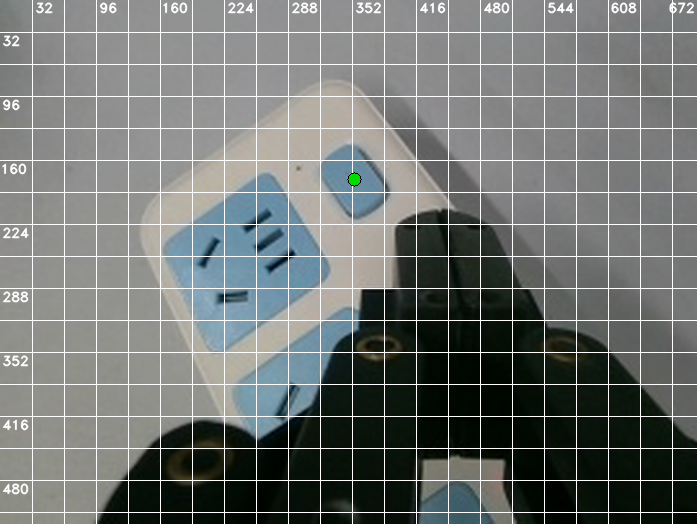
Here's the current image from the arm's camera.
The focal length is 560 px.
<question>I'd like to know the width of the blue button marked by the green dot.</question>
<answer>12 mm</answer>
